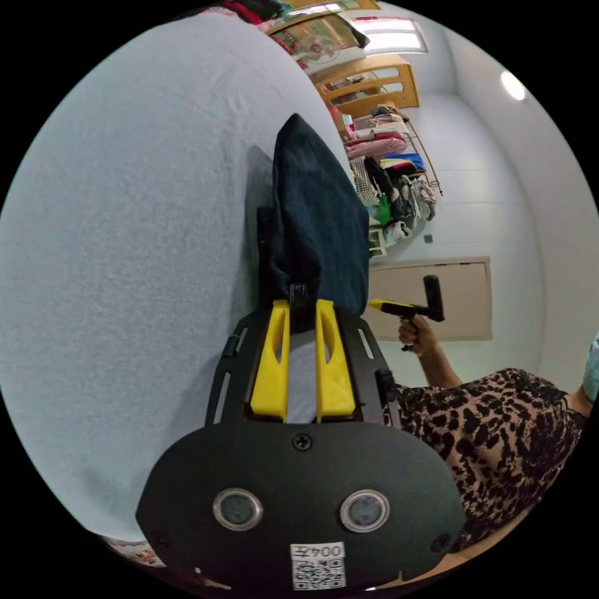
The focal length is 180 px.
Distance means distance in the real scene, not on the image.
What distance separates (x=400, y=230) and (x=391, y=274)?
60.4 centimetres

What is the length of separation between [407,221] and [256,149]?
6.744 feet

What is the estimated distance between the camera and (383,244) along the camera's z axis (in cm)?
182.1

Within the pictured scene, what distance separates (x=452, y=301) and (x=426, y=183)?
1427mm

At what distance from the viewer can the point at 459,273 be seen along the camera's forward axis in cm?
163.2

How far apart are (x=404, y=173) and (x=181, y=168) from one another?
2302mm

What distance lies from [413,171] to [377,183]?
2.343ft

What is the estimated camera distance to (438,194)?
162.0 centimetres

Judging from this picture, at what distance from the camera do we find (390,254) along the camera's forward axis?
2.085 metres

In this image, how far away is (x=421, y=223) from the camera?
182.1 cm

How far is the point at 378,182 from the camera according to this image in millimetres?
1300

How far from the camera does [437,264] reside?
1.775m

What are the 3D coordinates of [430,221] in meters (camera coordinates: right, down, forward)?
(1.637, -1.072, 1.758)

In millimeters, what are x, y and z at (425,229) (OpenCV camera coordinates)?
(1566, -965, 1808)

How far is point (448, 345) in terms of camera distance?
1770 millimetres

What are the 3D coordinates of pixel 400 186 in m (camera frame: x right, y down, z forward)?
(1.073, -1.307, 1.497)

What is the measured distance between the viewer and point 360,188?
4.439 ft

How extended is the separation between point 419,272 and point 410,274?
12.5 centimetres
